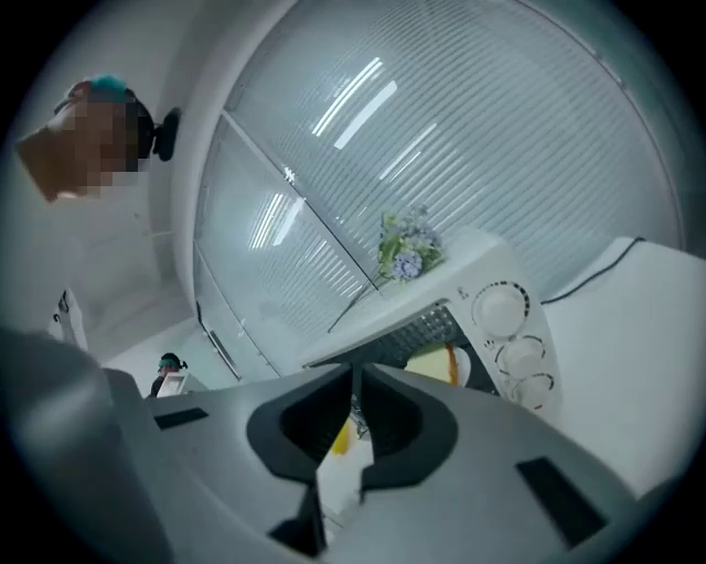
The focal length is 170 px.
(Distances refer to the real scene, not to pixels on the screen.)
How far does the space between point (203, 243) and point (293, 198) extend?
3.991 ft

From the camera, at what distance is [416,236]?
24.2 centimetres

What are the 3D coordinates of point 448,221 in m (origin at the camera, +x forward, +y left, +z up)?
(0.361, -0.227, 0.145)

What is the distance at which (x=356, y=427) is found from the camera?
32.9 cm

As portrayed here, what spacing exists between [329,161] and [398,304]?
18.99 inches

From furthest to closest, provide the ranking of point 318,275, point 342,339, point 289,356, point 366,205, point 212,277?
point 212,277 > point 289,356 > point 318,275 > point 366,205 > point 342,339

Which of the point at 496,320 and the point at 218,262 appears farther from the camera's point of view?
the point at 218,262

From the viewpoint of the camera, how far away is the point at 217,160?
71.6cm

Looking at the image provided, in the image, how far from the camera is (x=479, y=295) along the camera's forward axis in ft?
0.426

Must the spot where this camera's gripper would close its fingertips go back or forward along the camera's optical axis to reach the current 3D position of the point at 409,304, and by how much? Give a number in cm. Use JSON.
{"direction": "forward", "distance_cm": 6.4}

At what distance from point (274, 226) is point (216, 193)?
0.659 m

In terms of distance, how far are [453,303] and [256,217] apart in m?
0.808

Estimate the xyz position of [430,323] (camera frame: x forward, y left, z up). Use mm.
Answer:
(422, -205, -114)

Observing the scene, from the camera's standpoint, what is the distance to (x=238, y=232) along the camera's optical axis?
0.769 metres

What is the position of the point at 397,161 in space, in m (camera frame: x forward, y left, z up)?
(0.361, -0.108, 0.305)

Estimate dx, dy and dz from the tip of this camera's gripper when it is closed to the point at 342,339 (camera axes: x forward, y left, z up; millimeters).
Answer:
(138, 12, -36)

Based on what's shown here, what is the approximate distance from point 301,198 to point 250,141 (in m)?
0.446

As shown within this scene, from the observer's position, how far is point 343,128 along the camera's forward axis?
383 millimetres

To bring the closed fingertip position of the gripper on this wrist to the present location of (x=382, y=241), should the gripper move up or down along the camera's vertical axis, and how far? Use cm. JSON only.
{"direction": "up", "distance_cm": 12.1}

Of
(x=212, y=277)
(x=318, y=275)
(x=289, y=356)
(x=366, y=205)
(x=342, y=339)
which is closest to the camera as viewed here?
(x=342, y=339)

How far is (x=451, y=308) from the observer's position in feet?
0.494

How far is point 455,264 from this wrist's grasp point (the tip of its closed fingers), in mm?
130

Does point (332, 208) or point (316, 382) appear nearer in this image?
point (316, 382)

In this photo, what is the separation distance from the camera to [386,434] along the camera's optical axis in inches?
2.78

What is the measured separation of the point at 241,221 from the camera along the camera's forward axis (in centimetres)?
73.2

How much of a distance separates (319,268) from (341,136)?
429mm

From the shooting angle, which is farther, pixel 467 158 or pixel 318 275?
pixel 318 275
